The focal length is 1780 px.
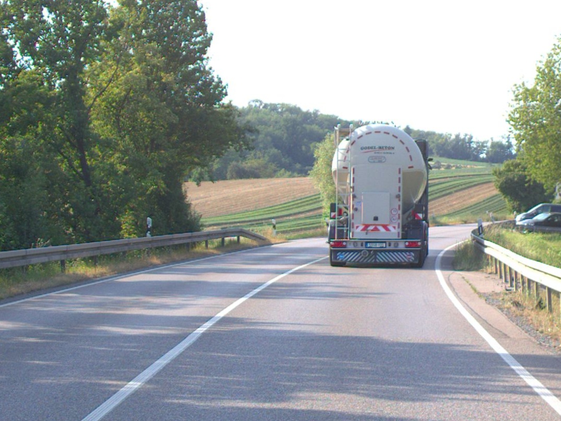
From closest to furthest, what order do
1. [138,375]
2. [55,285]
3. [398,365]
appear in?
1. [138,375]
2. [398,365]
3. [55,285]

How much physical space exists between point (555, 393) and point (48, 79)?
3647cm

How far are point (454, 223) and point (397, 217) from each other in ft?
5.02

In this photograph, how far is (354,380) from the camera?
17.1m

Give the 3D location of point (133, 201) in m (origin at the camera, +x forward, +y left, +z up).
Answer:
(60.21, 4.93, 0.29)

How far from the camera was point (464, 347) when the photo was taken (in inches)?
846

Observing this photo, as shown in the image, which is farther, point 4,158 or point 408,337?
point 4,158

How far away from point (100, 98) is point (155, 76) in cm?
754

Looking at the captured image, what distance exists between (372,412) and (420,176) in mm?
32428

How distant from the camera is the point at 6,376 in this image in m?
17.1

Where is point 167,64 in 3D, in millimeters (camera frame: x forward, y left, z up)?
(65600, 4124, 5297)

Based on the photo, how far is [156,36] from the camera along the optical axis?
67860 millimetres

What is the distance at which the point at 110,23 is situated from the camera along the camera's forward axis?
59684 mm

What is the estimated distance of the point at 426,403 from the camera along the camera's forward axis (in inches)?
592

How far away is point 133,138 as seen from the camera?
66.6m

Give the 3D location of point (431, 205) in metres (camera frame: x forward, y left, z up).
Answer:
(50.28, -4.25, 0.13)

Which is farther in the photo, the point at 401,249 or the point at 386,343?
the point at 401,249

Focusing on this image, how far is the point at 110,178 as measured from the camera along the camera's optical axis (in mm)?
59212

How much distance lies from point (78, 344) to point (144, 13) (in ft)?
159

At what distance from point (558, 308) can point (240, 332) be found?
244 inches

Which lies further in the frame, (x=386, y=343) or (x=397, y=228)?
(x=397, y=228)

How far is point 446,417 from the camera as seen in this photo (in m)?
14.0

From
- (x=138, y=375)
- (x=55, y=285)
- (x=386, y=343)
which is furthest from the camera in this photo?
(x=55, y=285)
